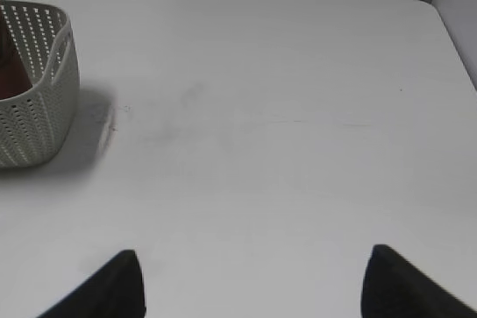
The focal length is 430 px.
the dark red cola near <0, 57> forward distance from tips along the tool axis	26.2 cm
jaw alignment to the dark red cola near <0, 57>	19.7 cm left / 3.0 cm up
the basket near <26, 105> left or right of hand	left
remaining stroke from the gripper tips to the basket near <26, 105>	23.7 cm
